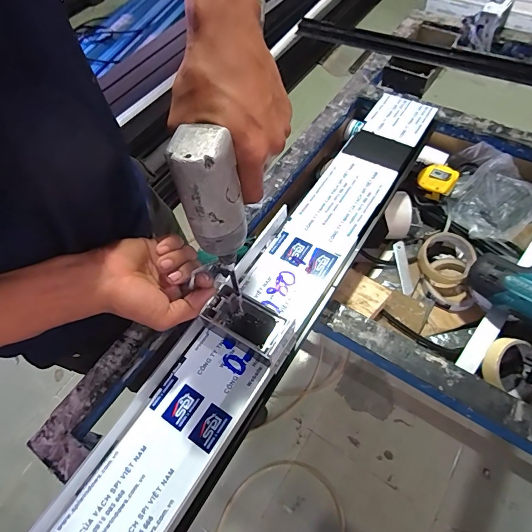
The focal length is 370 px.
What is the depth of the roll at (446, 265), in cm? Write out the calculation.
Endpoints: (417, 258), (476, 258)
Actual size: about 10.2 cm
Size in pixels = 476 - 417 = 59 px
Distance from the camera = focal length * actual size / size in pixels = 370 * 10.2 / 59 = 64.0 cm
